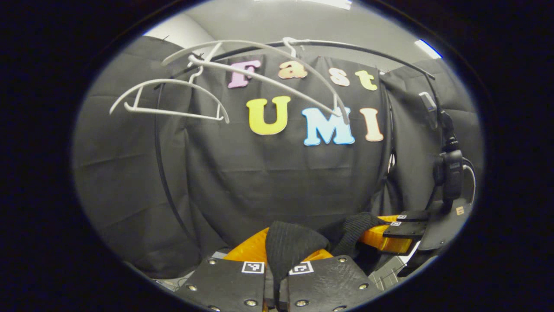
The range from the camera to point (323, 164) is 400 mm.
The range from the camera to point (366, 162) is 374 mm.
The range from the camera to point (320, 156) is 397 mm.
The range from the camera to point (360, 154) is 376 mm.
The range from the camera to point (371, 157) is 372 mm.
